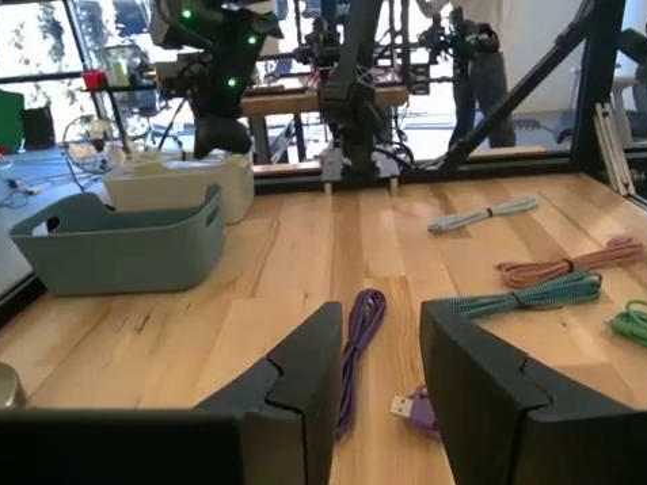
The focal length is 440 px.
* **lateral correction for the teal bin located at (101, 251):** left
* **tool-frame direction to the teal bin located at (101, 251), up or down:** down
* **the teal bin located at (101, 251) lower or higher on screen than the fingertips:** higher
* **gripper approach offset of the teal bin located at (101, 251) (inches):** 12.2
